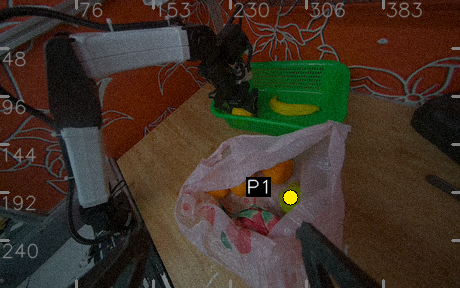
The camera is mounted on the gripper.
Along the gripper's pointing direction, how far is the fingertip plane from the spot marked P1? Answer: 0.184 metres.
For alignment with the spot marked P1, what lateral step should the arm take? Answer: Right by 0.139 metres.
